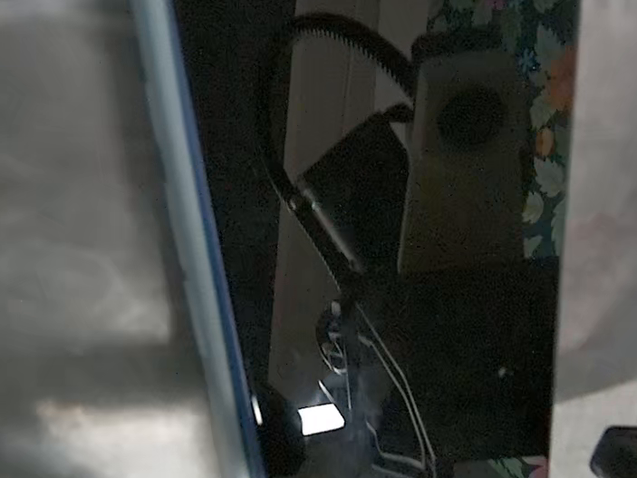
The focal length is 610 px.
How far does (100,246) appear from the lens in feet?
0.28

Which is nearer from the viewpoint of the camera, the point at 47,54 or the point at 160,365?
the point at 47,54

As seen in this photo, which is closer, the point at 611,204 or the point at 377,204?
the point at 377,204

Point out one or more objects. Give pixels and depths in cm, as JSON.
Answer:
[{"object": "pale blue phone case", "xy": [143, 29], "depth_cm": 8.0}]

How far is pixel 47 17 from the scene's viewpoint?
7.4cm

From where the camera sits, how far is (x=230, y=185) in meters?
0.09

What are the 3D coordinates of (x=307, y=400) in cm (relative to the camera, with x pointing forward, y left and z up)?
(10.4, 0.2, -2.7)

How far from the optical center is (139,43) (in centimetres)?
8.0

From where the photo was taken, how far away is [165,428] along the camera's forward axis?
0.10 m

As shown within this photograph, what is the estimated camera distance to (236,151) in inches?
3.51

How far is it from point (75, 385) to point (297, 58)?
5.6cm

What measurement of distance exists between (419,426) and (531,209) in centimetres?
4.5

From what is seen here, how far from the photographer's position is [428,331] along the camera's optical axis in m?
0.11

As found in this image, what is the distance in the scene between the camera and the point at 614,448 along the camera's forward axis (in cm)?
15.5

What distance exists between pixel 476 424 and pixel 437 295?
0.03 m

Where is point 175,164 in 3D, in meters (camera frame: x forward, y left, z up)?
(0.086, 0.020, 0.009)

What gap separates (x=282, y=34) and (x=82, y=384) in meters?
0.06

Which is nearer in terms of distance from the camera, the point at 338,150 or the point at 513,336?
the point at 338,150
